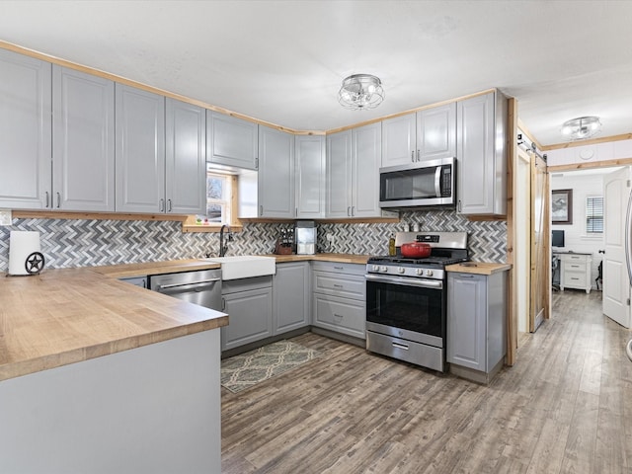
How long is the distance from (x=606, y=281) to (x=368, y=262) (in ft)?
12.3

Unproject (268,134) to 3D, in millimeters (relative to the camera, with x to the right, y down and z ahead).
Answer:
(-532, -1135, 3791)

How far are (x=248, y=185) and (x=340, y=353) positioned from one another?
2040mm

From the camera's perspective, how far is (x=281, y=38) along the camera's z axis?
2.09 meters

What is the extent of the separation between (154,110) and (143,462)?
8.71ft

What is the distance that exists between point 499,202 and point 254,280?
91.7 inches

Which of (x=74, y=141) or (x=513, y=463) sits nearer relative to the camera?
(x=513, y=463)

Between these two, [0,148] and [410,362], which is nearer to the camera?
[0,148]

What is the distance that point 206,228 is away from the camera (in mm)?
3574

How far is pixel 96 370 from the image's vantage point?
936 mm

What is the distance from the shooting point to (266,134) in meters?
3.77

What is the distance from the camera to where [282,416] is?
2.23 m

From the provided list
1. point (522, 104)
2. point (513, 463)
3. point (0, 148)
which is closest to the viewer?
point (513, 463)

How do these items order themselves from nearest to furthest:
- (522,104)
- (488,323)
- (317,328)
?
(488,323) < (522,104) < (317,328)

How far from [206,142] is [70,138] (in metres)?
1.09

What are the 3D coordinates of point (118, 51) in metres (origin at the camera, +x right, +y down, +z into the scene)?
(-1.32, -1.23, 2.27)

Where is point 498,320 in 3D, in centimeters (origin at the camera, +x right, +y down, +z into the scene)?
(154, 71, 289)

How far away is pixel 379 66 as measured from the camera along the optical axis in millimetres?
2447

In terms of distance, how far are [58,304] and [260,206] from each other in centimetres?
243

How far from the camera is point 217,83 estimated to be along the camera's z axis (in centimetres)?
275

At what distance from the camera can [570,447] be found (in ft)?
6.29

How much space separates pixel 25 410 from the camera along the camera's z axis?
32.4 inches

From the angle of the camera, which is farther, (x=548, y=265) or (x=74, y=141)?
(x=548, y=265)
